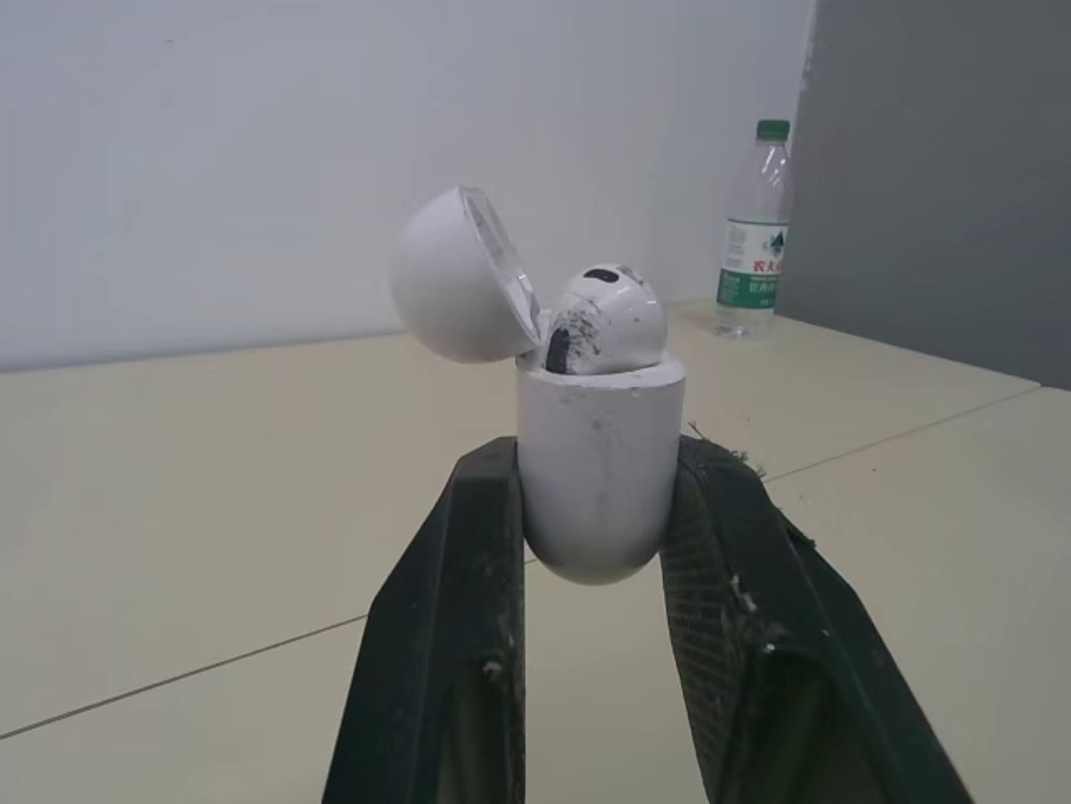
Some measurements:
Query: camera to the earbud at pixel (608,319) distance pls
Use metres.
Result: about 0.076 metres
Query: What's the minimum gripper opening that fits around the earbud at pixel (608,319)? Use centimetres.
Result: about 1.4 centimetres
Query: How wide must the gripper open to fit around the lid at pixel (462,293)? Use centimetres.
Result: about 1.5 centimetres
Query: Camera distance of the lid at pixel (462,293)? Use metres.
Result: about 0.073 metres
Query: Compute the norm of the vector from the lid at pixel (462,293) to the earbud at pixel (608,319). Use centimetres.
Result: about 1.7 centimetres
